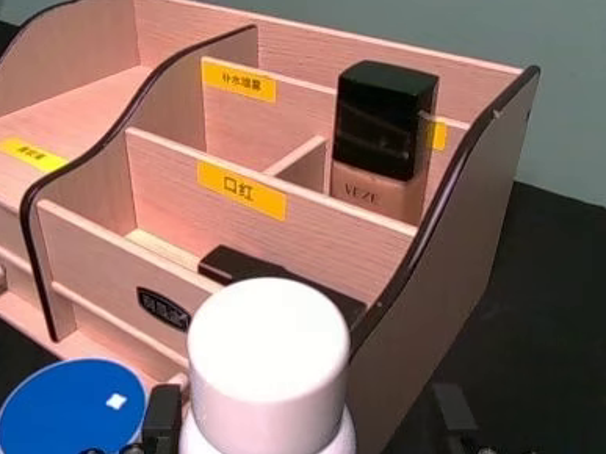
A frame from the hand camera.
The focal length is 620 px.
**Judging from the image, how far is the bottle at 270,432 from the cap at 384,97?
A) 0.084 m B) 0.158 m**
B)

**How much jaw opening does the cap at 384,97 require?
A) 0.037 m B) 0.023 m**
A)

